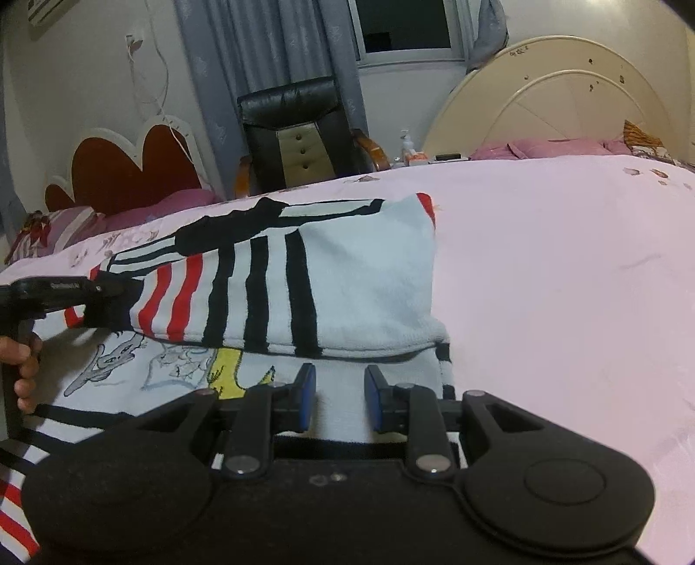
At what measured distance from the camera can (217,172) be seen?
1548 mm

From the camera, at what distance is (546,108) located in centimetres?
123.4

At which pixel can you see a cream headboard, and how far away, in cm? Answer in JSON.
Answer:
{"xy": [556, 100], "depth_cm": 119.5}

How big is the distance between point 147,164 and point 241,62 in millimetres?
781

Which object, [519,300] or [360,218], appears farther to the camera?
[360,218]

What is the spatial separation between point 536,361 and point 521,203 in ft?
0.71

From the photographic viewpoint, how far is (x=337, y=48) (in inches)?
43.40

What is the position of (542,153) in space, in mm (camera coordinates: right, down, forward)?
(959, -697, 1227)

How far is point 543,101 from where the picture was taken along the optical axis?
121.2 centimetres

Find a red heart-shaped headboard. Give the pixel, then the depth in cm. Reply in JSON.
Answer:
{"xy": [130, 170], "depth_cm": 147.1}

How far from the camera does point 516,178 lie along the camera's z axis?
36.5 centimetres

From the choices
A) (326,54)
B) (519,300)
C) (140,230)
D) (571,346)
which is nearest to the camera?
(571,346)

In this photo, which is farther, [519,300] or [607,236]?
[607,236]

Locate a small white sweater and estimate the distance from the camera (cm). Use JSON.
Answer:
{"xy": [356, 278], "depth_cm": 24.8}

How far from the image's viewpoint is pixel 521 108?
126.2 centimetres

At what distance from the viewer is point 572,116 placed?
1228 millimetres

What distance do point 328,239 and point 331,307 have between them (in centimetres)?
8.7

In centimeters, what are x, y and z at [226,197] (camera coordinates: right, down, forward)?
(-61.6, -54.3, 159.5)

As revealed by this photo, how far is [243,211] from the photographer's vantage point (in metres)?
0.40

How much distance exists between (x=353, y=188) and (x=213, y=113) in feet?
4.35

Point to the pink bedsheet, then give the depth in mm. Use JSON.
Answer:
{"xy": [565, 270], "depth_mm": 233}
